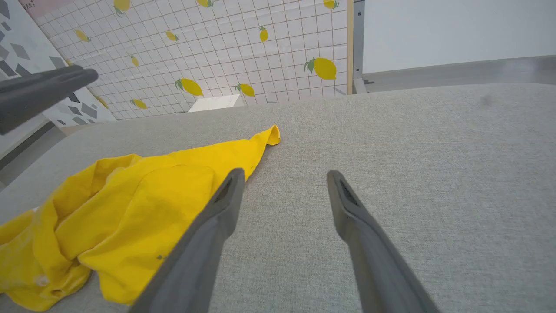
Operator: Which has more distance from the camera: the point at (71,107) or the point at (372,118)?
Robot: The point at (71,107).
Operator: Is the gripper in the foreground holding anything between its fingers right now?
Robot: No, the space between its two fingers is empty.
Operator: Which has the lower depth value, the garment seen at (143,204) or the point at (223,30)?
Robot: The garment seen at (143,204).
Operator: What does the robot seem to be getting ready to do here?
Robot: Handle the yellow fabric
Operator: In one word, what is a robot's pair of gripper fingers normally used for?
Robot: Grasping
